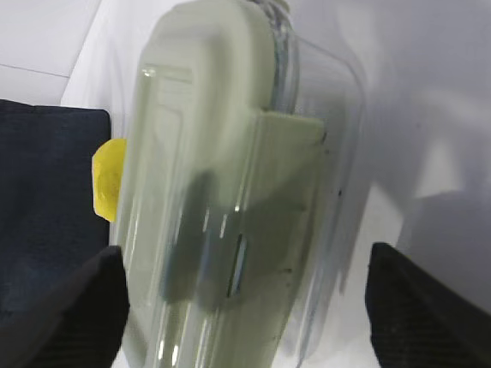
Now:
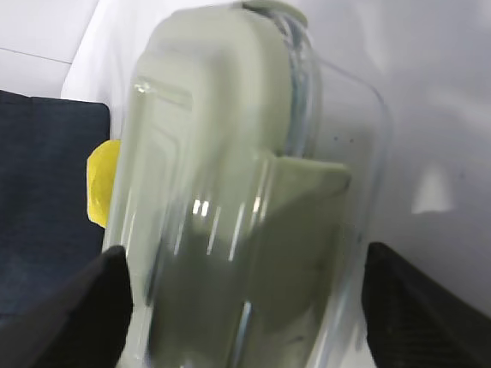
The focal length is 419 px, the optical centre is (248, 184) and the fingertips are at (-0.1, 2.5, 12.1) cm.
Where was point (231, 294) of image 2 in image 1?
[229, 231]
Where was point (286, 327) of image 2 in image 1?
[278, 264]
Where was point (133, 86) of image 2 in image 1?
[140, 72]
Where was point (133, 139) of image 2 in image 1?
[139, 122]
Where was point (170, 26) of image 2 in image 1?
[172, 17]
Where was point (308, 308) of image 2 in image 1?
[294, 244]
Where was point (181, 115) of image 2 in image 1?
[183, 90]
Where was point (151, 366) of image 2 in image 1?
[164, 299]
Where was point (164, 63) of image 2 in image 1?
[167, 49]
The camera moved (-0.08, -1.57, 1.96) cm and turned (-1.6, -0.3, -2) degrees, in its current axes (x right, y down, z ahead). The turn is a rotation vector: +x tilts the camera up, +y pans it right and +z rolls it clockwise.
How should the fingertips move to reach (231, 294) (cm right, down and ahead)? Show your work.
Same point in image 1: (229, 231)
Lens distortion: small
Corrected for the turn = (229, 231) rotated by (1.6, 0.3, 2) degrees = (230, 219)
Shift in y = 219 - 294 = -75 px
Pixels from centre = 219 - 184 = 35 px
Depth = (focal length * move down - pixels from centre * move ahead) / shift = (419 * (-1.57) - 35 * 1.96) / (-75) = (-657.83 - 68.6) / (-75) = -726.43 / (-75) = 9.7 cm
Right of the camera = (x - centre x) * depth / focal length = (231 - 248) * 9.7 / 419 = -0.4 cm
Down from the camera = (y - centre y) * depth / focal length = (294 - 184) * 9.7 / 419 = 2.5 cm
Offset = (right, down, depth) - fingertips = (-0.4, 2.5, 9.7) - (-0.1, 2.5, 12.1) = (-0.3, 0.0, -2.4) cm
Between the fingers? maybe
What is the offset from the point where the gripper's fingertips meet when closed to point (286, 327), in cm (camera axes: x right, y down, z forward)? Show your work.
Same point in image 1: (278, 264)
Lens distortion: small
Corrected for the turn = (278, 264) rotated by (1.6, 0.3, 2) degrees = (277, 253)
Shift in y = 253 - 327 = -74 px
Pixels from centre = 253 - 184 = 69 px
Depth = (focal length * move down - pixels from centre * move ahead) / shift = (419 * (-1.57) - 69 * 1.96) / (-74) = (-657.83 - 135.24) / (-74) = -793.07 / (-74) = 10.7 cm
Right of the camera = (x - centre x) * depth / focal length = (286 - 248) * 10.7 / 419 = 1.0 cm
Down from the camera = (y - centre y) * depth / focal length = (327 - 184) * 10.7 / 419 = 3.7 cm
Offset = (right, down, depth) - fingertips = (1.0, 3.7, 10.7) - (-0.1, 2.5, 12.1) = (1.1, 1.2, -1.4) cm
Between the fingers? yes
